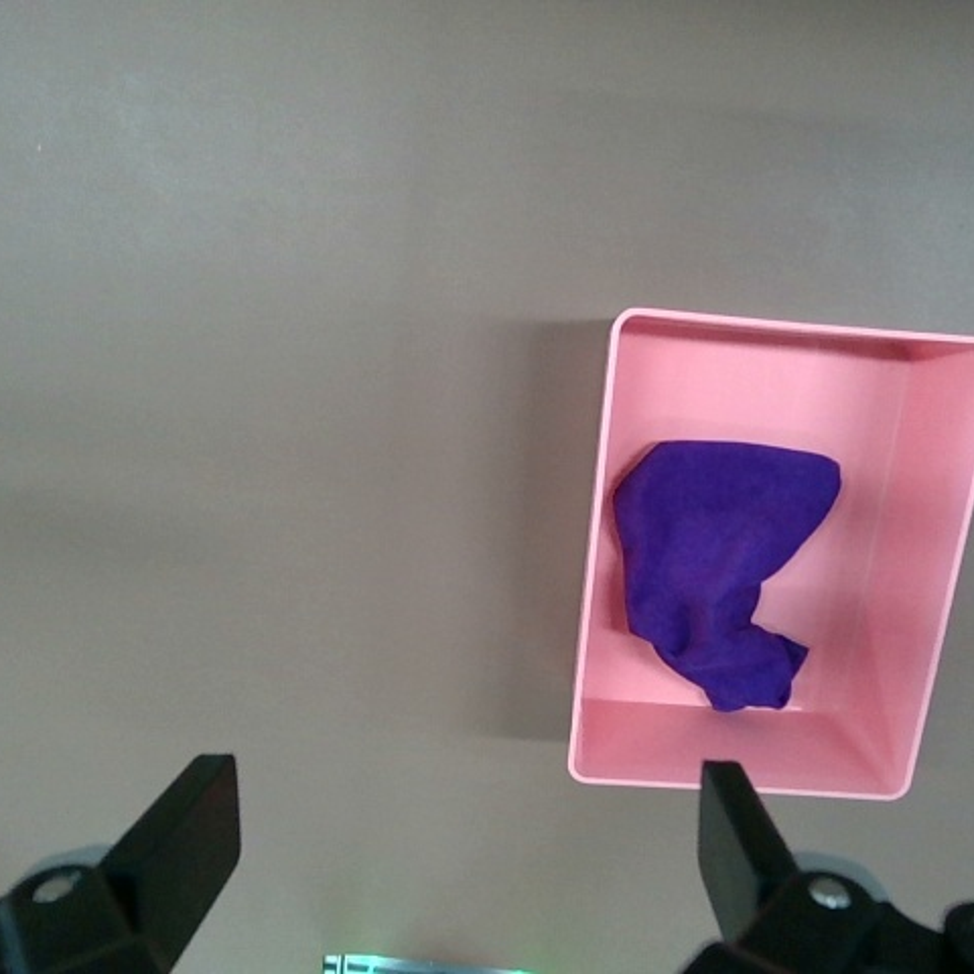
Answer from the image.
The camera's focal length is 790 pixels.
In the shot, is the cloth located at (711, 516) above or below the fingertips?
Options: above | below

above

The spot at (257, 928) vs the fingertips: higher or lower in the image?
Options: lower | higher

lower

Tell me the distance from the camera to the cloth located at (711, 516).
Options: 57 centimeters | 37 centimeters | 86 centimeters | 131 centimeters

57 centimeters

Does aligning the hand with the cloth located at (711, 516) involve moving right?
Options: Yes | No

Yes

